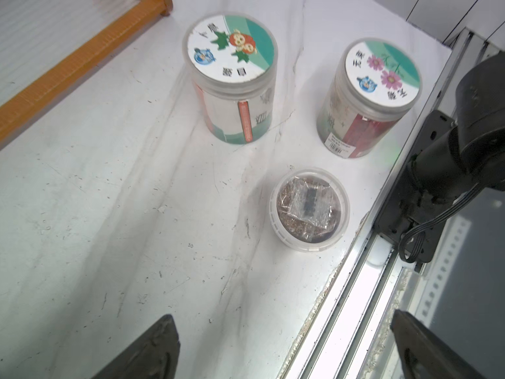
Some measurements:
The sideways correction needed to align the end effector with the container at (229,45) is 4 centimeters left.
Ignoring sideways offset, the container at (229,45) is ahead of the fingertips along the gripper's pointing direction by 15 centimeters.
